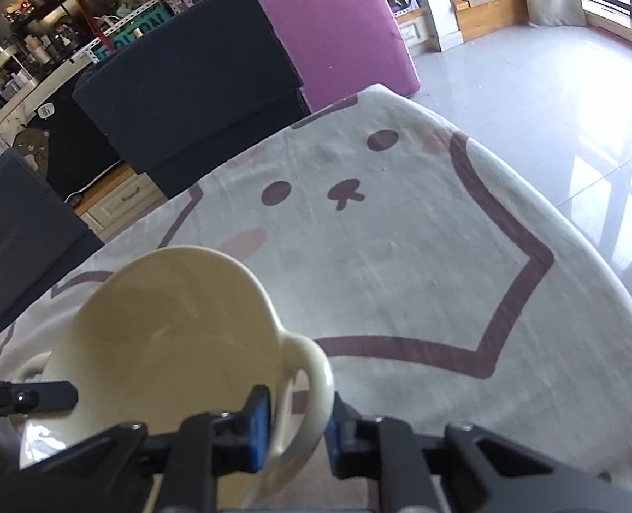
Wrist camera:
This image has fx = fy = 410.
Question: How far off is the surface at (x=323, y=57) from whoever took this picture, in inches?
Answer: 59.7 in.

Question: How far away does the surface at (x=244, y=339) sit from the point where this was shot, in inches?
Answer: 6.6 in.

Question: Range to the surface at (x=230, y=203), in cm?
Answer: 33.2 cm.

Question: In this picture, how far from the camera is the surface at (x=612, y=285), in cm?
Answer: 17.1 cm.

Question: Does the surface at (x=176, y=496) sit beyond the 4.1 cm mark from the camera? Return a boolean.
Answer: True

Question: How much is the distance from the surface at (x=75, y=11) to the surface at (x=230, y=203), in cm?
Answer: 181.7 cm.

